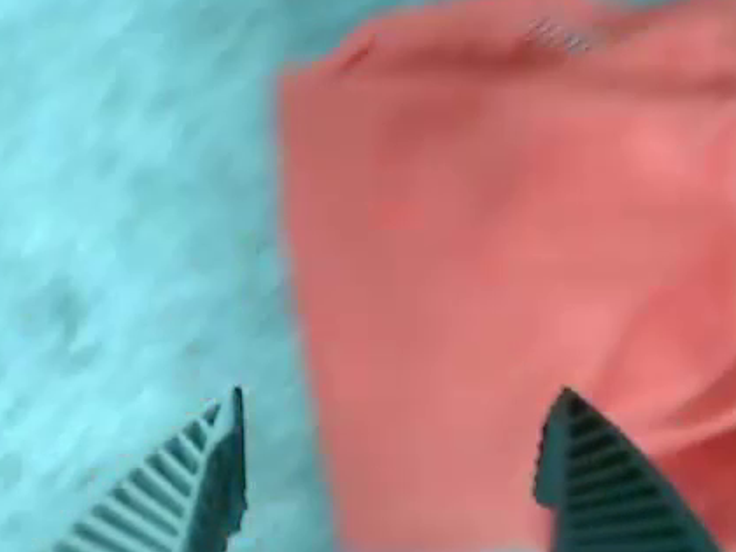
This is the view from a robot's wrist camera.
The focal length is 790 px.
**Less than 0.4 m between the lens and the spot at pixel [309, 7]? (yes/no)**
Yes

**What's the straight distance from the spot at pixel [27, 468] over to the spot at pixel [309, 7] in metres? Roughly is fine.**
Around 0.16 m

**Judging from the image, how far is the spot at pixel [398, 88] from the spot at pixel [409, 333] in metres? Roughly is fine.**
Around 0.07 m

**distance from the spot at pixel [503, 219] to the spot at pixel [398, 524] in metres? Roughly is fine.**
Around 0.10 m

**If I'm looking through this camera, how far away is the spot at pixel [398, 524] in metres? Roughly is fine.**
Around 0.24 m

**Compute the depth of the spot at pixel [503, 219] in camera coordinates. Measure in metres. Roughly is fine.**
Around 0.23 m

